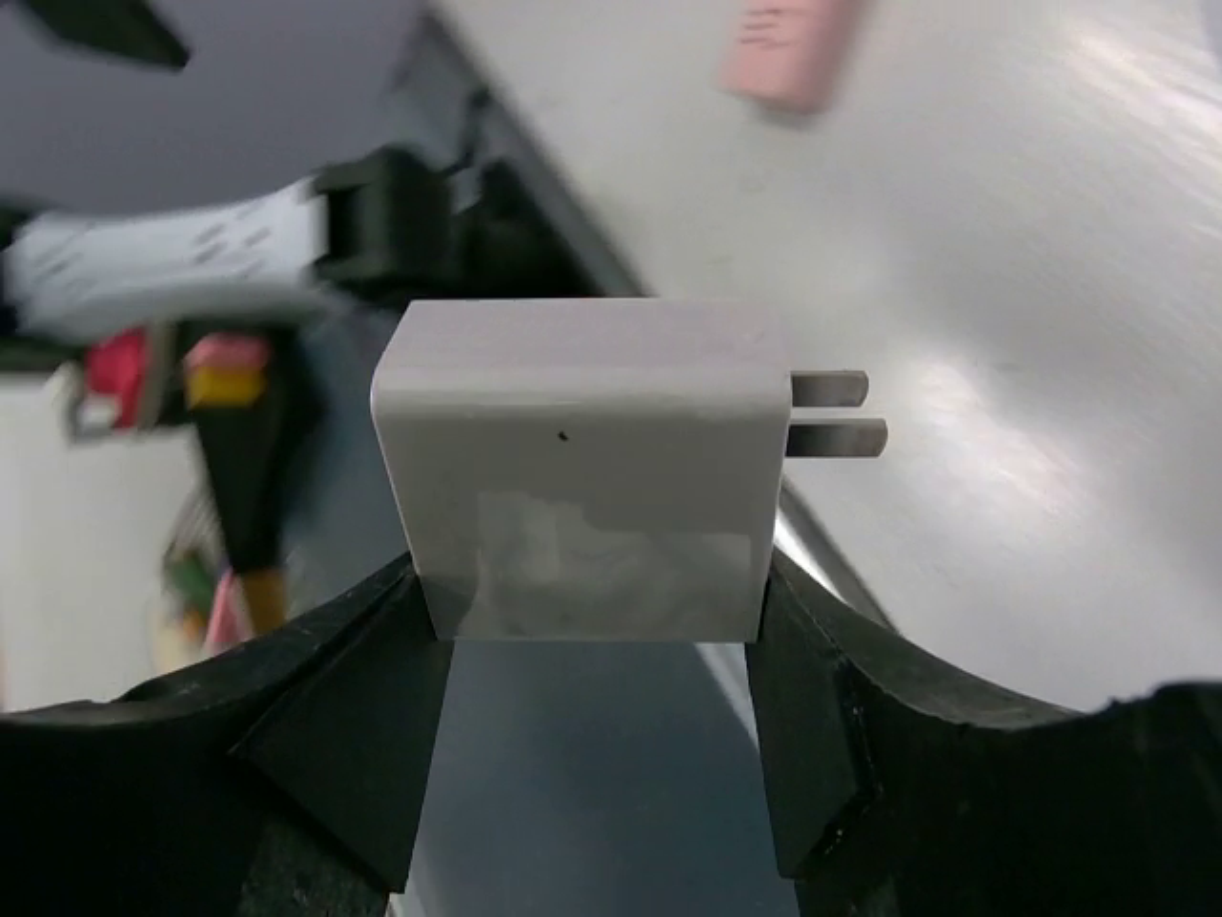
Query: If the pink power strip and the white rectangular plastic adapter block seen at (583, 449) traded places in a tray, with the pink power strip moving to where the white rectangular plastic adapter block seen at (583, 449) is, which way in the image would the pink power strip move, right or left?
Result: left
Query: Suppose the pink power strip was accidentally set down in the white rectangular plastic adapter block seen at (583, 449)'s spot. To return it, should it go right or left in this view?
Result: right
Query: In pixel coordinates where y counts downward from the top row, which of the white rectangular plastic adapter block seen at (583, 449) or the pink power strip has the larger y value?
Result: the white rectangular plastic adapter block
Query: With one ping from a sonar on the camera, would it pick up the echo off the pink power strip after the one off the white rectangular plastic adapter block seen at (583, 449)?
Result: yes
